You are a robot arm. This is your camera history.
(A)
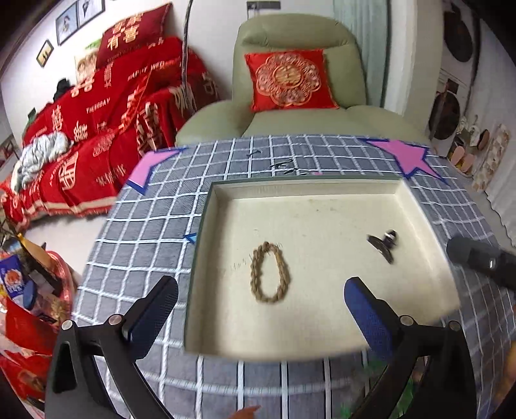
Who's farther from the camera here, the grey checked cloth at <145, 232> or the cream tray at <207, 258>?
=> the grey checked cloth
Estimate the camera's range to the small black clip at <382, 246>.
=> 8 inches
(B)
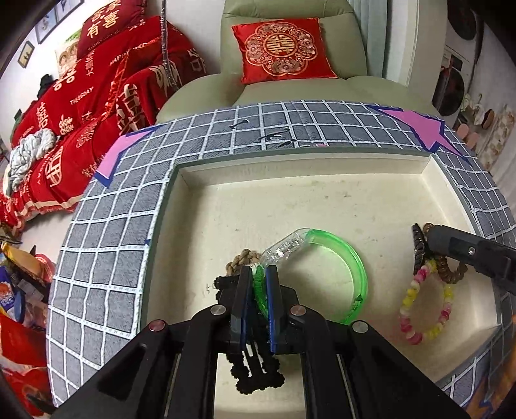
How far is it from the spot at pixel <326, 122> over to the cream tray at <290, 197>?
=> 6 inches
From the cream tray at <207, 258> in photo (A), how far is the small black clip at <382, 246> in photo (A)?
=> 8 inches
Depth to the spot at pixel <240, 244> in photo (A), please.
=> 9 inches
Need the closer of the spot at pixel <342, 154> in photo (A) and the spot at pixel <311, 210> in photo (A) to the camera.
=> the spot at pixel <311, 210> in photo (A)
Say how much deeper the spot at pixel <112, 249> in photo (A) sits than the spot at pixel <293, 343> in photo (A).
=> 3 inches
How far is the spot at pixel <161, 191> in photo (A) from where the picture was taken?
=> 12 inches
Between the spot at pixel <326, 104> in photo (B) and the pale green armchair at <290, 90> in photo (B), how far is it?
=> 15 inches
